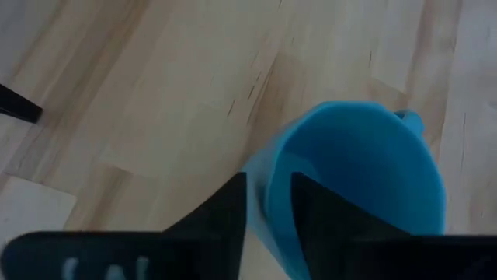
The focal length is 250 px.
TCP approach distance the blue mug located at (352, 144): 1.5 in.
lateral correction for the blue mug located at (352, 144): Right.
